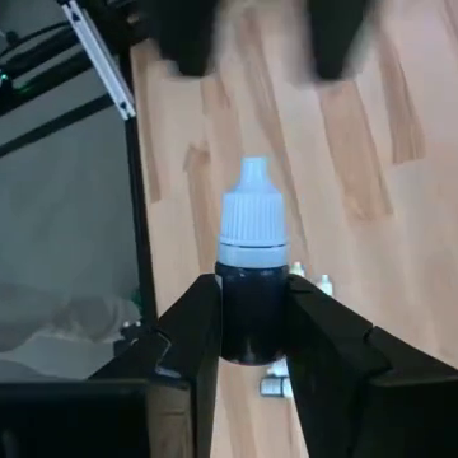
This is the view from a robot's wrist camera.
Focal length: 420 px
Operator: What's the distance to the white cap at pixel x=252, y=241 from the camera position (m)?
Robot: 0.094 meters
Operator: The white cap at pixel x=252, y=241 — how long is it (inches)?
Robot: 1.0 inches
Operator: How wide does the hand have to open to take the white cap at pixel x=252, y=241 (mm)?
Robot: 14 millimeters
